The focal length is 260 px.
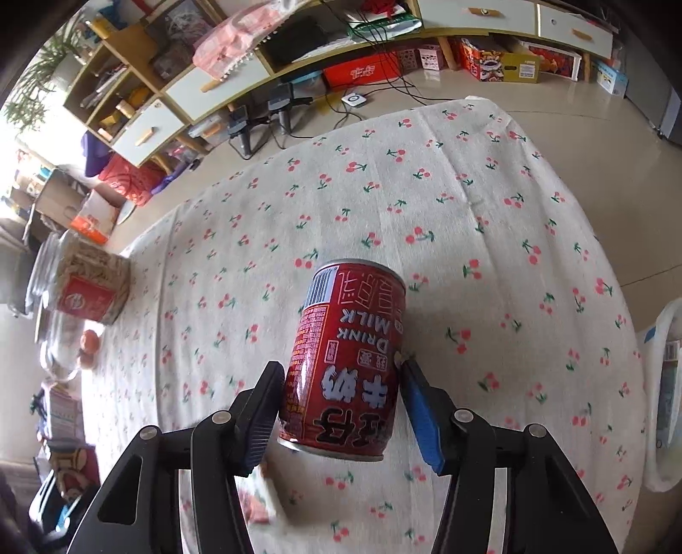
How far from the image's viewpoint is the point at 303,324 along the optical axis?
11.3 cm

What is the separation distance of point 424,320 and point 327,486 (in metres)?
0.12

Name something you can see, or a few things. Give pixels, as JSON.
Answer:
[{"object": "white bag", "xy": [665, 392]}]

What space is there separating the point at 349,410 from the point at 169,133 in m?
1.21

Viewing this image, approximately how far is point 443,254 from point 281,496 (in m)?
0.20

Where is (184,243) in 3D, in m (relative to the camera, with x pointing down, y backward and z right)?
(-0.063, -0.248, -0.175)

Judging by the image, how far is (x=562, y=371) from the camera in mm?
111

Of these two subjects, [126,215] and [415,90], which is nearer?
[415,90]

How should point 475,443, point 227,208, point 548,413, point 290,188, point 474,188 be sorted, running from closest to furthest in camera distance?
point 475,443 < point 548,413 < point 474,188 < point 290,188 < point 227,208

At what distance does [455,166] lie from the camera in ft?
0.55

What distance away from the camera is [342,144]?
0.21 metres

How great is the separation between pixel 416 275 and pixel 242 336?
133 mm

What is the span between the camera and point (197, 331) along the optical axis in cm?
20.7

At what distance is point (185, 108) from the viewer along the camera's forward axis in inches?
26.16

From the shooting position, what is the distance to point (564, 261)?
12.9cm

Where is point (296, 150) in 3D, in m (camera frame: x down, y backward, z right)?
(-0.149, -0.229, -0.046)

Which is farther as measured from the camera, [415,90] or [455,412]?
[415,90]

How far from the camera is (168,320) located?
0.22m
